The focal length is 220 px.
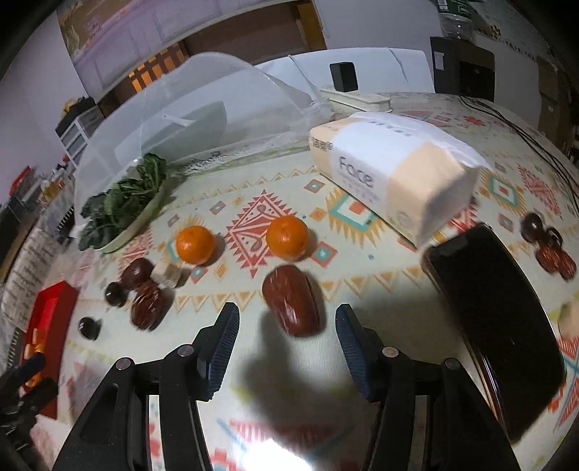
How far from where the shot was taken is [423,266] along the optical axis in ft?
0.451

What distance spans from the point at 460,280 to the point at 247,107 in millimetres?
321

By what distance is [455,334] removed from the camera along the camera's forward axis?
102 millimetres

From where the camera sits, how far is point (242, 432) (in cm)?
10.1

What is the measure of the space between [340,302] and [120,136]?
1.872 ft

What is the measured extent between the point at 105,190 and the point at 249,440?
24.14 inches

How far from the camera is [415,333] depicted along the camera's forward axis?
0.372 ft

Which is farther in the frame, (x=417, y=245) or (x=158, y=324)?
(x=158, y=324)

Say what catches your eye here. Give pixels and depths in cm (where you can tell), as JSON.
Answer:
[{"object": "red date", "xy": [292, 303], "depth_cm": 12.4}, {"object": "glossy black phone", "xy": [495, 325]}, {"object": "soft paper-wrapped tissue pack", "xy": [394, 174], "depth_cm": 12.6}]

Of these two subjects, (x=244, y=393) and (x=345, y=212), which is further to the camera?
(x=345, y=212)

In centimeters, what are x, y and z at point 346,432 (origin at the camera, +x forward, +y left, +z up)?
(8.9, -3.4, -10.1)

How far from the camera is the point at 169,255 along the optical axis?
0.222m

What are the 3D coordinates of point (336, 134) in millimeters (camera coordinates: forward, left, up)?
(171, -43, 100)

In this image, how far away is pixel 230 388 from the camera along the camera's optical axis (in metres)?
0.123

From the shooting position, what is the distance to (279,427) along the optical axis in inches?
3.94

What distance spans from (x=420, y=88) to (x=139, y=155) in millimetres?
866

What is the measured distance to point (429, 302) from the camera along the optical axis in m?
0.121
